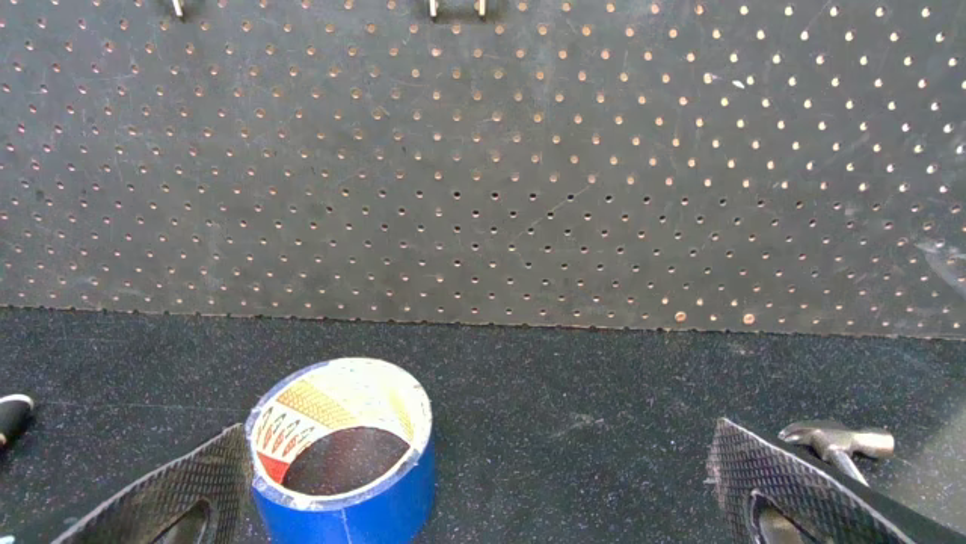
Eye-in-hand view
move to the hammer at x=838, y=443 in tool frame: Right: 0.194 m, then down: 0.134 m, then forward: 0.124 m
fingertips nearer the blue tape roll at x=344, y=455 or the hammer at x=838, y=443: The blue tape roll
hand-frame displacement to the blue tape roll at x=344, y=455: Left: 0.079 m, then down: 0.146 m, then forward: 0.122 m
